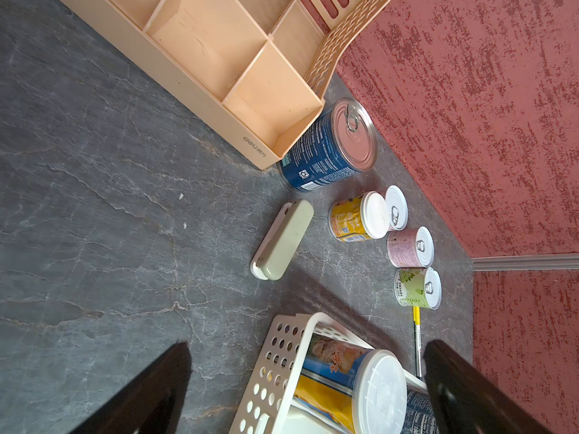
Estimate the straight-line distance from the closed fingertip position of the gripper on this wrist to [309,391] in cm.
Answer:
15.7

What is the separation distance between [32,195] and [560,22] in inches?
25.39

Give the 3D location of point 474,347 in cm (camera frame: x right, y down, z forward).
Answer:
(59.7, 39.2, 74.1)

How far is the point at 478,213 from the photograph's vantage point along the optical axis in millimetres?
667

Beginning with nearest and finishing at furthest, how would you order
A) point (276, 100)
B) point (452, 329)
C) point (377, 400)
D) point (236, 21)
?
1. point (377, 400)
2. point (236, 21)
3. point (276, 100)
4. point (452, 329)

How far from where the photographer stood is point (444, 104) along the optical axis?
18.51 inches

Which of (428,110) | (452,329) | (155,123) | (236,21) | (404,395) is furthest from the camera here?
(452,329)

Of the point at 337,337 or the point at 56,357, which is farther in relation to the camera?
the point at 337,337

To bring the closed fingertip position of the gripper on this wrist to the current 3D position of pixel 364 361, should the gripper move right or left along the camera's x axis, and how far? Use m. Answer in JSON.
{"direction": "right", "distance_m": 0.054}

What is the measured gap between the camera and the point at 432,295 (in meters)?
0.454

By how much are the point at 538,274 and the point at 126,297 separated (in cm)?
105.1

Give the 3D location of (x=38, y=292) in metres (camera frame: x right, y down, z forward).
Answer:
(-0.184, 0.052, 0.194)

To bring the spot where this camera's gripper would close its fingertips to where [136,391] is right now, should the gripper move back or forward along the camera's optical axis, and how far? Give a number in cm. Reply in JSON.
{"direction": "back", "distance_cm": 2.2}

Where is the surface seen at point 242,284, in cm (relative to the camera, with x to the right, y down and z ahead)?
(-5.3, 7.3, 29.0)

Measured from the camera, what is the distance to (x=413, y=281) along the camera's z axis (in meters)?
0.457

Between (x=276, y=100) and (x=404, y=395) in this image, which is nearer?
(x=404, y=395)

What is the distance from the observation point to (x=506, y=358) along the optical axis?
2.204 ft

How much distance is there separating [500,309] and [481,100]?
2.151 feet

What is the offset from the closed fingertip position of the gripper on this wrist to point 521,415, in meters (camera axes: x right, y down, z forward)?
(0.051, -0.003, -0.039)

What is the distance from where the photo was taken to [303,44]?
417mm

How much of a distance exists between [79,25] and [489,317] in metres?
1.095

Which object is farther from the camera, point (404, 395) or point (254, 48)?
point (254, 48)

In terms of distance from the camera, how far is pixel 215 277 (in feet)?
0.894

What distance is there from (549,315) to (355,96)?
80.4 cm

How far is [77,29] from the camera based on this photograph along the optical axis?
234 millimetres

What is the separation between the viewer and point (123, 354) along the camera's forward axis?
0.217 m

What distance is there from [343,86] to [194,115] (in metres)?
0.322
